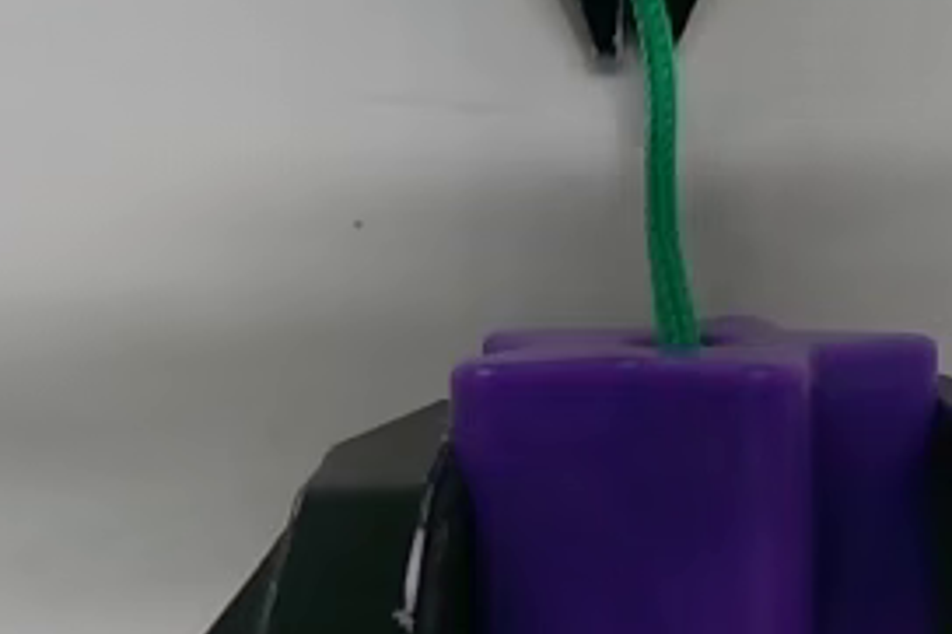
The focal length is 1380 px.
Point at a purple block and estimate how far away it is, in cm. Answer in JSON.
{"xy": [705, 579], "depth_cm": 8.2}
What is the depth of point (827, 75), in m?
0.108
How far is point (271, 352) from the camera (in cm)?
10.3
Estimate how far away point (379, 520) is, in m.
0.074
